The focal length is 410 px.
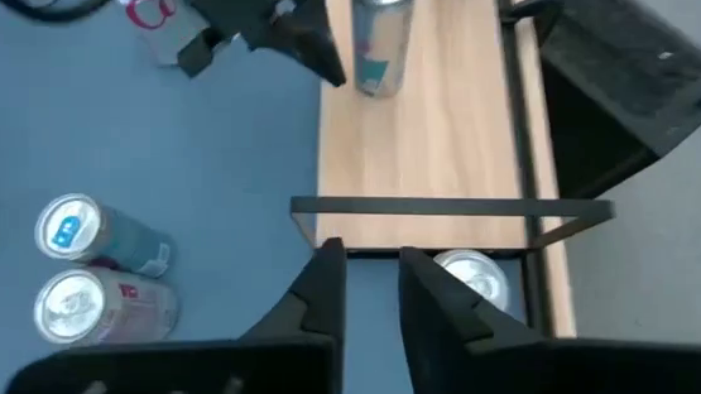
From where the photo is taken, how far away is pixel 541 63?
2.742ft

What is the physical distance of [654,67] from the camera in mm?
801

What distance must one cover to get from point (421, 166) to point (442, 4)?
0.667ft

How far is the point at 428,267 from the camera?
0.090 m

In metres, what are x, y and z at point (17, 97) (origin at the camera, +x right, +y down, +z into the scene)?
(-0.426, -0.127, 0.502)

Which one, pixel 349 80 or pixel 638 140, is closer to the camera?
pixel 349 80

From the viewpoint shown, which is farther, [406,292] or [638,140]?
[638,140]

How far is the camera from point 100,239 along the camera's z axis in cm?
31.2

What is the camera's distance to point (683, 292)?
119.8 centimetres

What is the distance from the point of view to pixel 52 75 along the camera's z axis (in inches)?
20.17

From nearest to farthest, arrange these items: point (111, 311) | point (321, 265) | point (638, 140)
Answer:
1. point (321, 265)
2. point (111, 311)
3. point (638, 140)

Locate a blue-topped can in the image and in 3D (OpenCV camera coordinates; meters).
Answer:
(379,29), at (0.024, -0.140, 0.341)

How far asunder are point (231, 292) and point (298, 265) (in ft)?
0.239

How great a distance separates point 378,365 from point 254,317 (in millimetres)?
128

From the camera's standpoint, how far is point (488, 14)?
1.519 ft

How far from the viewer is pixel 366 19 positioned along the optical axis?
1.100ft

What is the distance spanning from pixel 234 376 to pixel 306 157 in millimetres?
436

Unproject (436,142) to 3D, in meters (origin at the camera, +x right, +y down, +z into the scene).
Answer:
(0.087, -0.056, 0.417)
